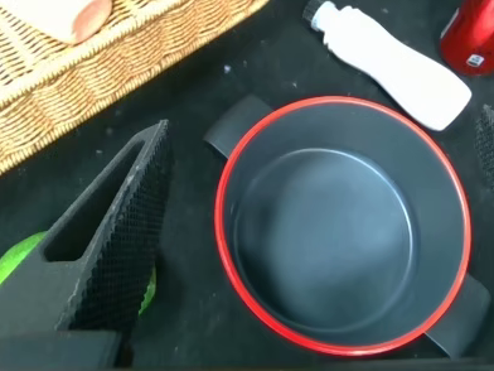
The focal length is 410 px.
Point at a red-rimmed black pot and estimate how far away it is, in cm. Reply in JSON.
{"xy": [343, 217], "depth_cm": 29.6}
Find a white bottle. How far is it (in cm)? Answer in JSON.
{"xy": [427, 88], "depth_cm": 31.1}
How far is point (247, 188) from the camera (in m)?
0.295
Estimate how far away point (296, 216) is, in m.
0.293
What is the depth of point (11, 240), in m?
0.264
